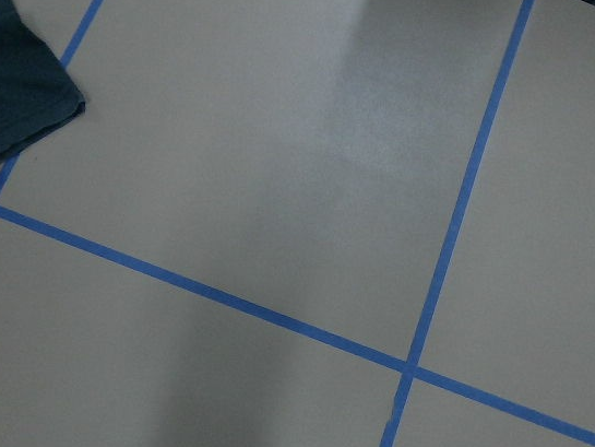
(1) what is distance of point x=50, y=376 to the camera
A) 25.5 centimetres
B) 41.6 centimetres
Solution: B
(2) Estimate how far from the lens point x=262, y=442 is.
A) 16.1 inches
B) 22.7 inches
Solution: A
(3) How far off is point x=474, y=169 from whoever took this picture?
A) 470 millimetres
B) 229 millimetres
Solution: A
